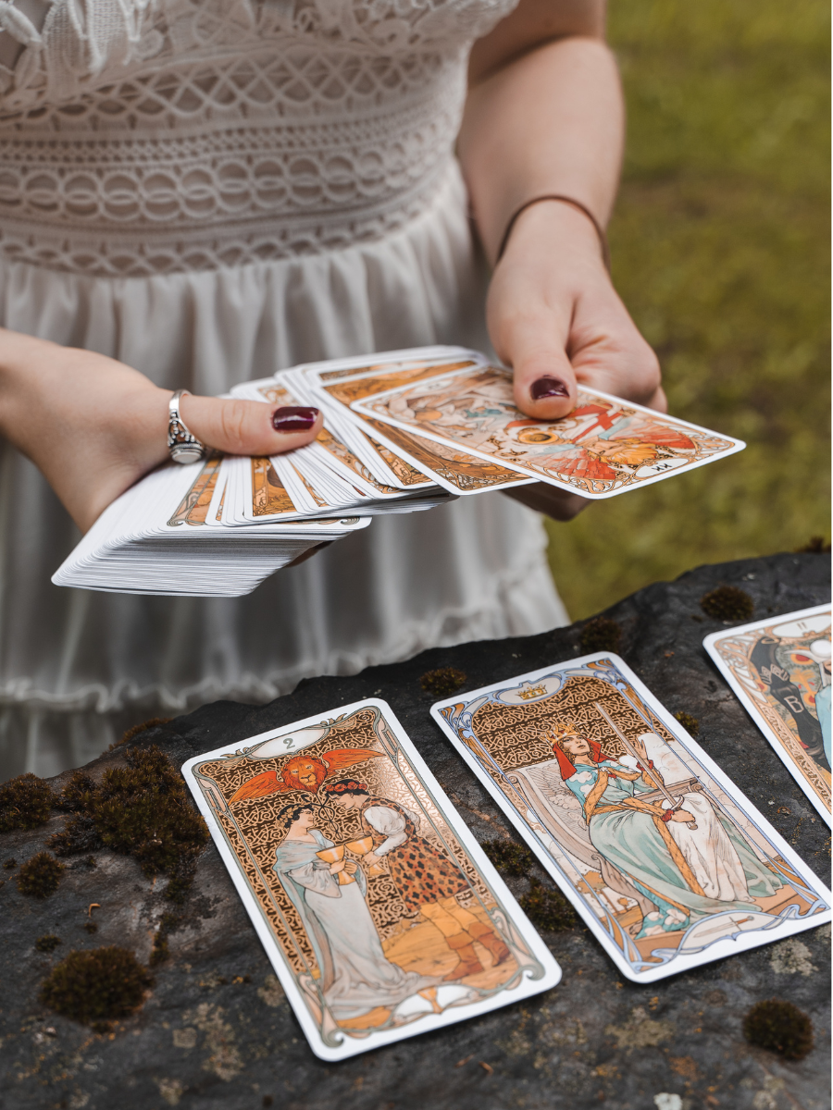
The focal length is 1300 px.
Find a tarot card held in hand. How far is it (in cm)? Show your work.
Position in the image: (548, 446)
Edge pixels: (351, 403), (740, 450)
Span in pixels = sqrt((740 - 351)^2 + (450 - 403)^2) = 392 px
Physical span: about 13.5 cm
Distance = focal length * physical span / span in pixels = 1300 * 13.5 / 392 = 44.8 cm
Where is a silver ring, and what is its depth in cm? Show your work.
Position in the image: (181, 434)
Edge pixels: (173, 394), (188, 462)
Span in pixels = sqrt((188 - 173)^2 + (462 - 394)^2) = 70 px
Physical span: about 2.3 cm
Distance = focal length * physical span / span in pixels = 1300 * 2.3 / 70 = 42.7 cm
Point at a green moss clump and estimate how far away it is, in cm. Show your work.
Position in the image: (137, 818)
Edge pixels: (66, 786), (201, 847)
Span in pixels = sqrt((201 - 66)^2 + (847 - 786)^2) = 148 px
Physical span: about 4.3 cm
Distance = focal length * physical span / span in pixels = 1300 * 4.3 / 148 = 37.8 cm
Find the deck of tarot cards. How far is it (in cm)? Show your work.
Position in the image: (368, 468)
Edge pixels: (52, 579), (735, 440)
Span in pixels = sqrt((735 - 52)^2 + (579 - 440)^2) = 697 px
Physical span: about 22.9 cm
Distance = focal length * physical span / span in pixels = 1300 * 22.9 / 697 = 42.7 cm
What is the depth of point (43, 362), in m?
0.441
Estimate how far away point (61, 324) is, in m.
0.490
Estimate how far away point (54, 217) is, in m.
0.467
